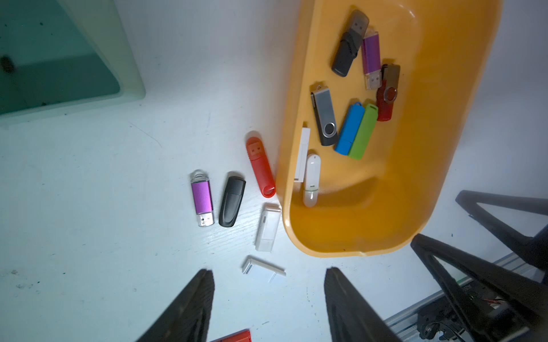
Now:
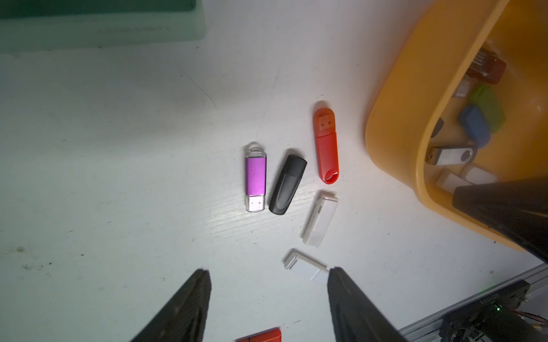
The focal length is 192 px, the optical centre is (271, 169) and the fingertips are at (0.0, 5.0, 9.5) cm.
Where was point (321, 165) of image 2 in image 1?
[259, 182]
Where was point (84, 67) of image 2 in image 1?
[55, 130]
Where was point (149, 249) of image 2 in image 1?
[120, 264]
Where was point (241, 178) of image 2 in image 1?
[191, 200]
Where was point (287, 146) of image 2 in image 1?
[227, 170]
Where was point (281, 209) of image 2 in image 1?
[228, 222]
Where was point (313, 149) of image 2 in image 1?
[251, 170]
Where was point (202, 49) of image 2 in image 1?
[144, 106]
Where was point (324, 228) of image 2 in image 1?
[272, 235]
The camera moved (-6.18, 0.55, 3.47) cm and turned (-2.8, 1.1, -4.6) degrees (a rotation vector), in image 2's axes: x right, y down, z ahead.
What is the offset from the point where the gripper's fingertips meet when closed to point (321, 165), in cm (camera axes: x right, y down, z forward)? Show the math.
In image 1: (259, 182)
Lens distortion: small
With the camera's turn undone = (259, 182) rotated by (2.8, -1.1, 4.6) degrees = (255, 171)
Shift in x = 255 − 321 = -66 px
Pixels from centre = 255 − 271 = -16 px
Depth = (focal length × move right − pixels from centre × move ahead) ÷ shift = (192 × (-6.18) − (-16) × 3.47) ÷ (-66) = (-1186.56 − (-55.52)) ÷ (-66) = -1131.04 ÷ (-66) = 17.1 cm
Right of the camera = (x − centre x) × depth ÷ focal length = (321 − 271) × 17.1 ÷ 192 = 4.5 cm
Down from the camera = (y − centre y) × depth ÷ focal length = (165 − 169) × 17.1 ÷ 192 = -0.4 cm
From the fingertips = (right, down, depth) − fingertips = (4.5, -0.4, 17.1) − (0.0, 5.0, 9.5) = (4.5, -5.4, 7.6) cm
Would the fingertips close on that exact spot? no
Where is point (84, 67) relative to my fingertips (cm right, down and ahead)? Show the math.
In image 1: (55, 130)
Lens distortion: small
With the camera's turn undone = (55, 130) rotated by (2.8, -1.1, 4.6) degrees = (48, 101)
Shift in x = 48 − 84 = -36 px
Pixels from centre = 48 − 271 = -223 px
Depth = (focal length × move right − pixels from centre × move ahead) ÷ shift = (192 × (-6.18) − (-223) × 3.47) ÷ (-36) = (-1186.56 − (-773.81)) ÷ (-36) = -412.75 ÷ (-36) = 11.5 cm
Right of the camera ≈ -11.3 cm
Down from the camera ≈ -5.8 cm
From the fingertips = (right, down, depth) − fingertips = (-11.3, -5.8, 11.5) − (0.0, 5.0, 9.5) = (-11.3, -10.8, 2.0) cm
Would the fingertips close on that exact spot? no
